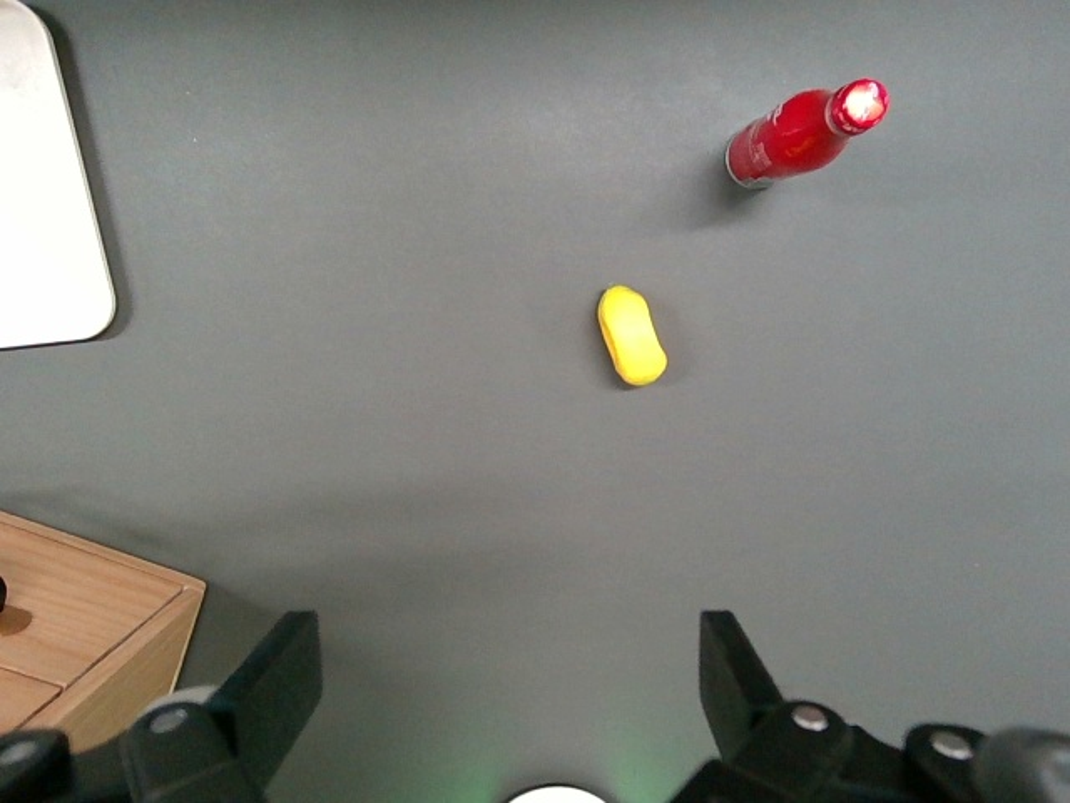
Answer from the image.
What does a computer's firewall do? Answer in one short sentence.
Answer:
It monitors network traffic and blocks connections that its rules don't allow.
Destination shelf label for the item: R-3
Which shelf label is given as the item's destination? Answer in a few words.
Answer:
Shelf R-3.
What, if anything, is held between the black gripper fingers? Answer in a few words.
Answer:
Nothing, it's empty.
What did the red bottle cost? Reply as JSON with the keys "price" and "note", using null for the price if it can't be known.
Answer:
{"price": null, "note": "The photo does not show what the bottle cost."}
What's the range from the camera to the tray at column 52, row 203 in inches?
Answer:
20.7 in.
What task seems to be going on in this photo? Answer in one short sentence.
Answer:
A robot seems to be doing a tabletop manipulation task with a few everyday objects.
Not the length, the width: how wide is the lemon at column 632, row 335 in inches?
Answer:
1.7 in.
